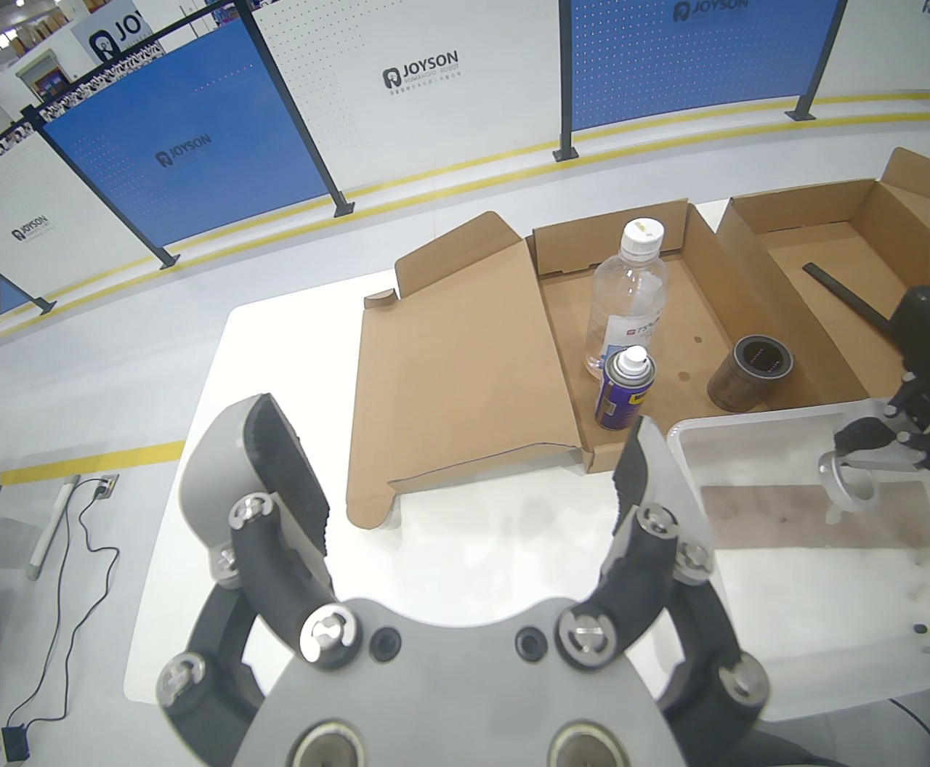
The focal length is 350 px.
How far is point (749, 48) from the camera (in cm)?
162.6
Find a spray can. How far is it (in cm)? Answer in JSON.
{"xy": [628, 379], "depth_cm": 30.1}
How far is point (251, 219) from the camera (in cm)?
242.1
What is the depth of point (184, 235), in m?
2.472
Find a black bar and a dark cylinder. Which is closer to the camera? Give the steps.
Black bar: at (802, 112), depth ≈ 185.5 cm
Dark cylinder: at (760, 360), depth ≈ 32.7 cm
Compare the depths: 32.7 < 185.5
Closer: dark cylinder
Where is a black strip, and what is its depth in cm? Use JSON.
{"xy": [567, 152], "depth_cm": 208.2}
